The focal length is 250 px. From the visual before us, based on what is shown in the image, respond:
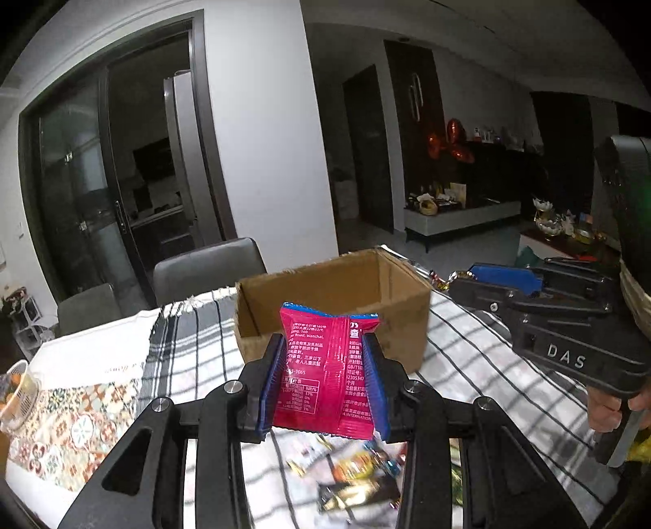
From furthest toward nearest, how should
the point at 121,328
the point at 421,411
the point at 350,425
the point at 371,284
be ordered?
the point at 121,328, the point at 371,284, the point at 350,425, the point at 421,411

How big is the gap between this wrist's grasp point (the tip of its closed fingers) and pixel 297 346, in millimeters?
20

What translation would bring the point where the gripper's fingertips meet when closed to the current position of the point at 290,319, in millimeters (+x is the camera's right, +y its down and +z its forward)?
(-17, -12, 0)

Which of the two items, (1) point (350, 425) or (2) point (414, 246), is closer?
(1) point (350, 425)

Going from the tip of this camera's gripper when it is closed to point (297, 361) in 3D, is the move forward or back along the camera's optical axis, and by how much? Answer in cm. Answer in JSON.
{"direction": "back", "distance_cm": 2.2}

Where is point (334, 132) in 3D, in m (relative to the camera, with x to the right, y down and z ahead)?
(0.176, -2.102, 3.229)

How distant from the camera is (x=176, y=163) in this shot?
130.3cm

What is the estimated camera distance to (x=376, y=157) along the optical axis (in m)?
2.793

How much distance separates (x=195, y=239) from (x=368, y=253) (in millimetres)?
1511

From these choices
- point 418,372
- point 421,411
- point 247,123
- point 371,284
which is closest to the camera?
point 421,411

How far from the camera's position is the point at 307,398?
0.100 m

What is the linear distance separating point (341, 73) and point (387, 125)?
51.99 inches

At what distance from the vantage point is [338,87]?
285.0 centimetres

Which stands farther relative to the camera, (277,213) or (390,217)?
(390,217)

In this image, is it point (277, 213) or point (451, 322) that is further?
point (277, 213)

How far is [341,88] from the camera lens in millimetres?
2857

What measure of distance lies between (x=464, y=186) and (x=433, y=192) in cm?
37.5

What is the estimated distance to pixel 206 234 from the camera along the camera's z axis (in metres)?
1.496

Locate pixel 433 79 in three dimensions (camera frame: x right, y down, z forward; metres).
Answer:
(1.235, -2.205, 1.942)

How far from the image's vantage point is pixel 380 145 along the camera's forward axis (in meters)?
2.610

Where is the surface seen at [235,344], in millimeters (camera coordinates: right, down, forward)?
(-174, 136, 469)

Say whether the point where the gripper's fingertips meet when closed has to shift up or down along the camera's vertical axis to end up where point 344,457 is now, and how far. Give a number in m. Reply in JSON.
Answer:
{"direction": "down", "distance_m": 0.187}

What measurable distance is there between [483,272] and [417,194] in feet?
8.552

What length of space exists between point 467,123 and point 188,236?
388.1cm

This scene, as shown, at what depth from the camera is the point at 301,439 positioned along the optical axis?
0.278 meters

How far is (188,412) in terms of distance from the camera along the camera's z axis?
0.067 m

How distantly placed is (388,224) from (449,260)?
106.1cm
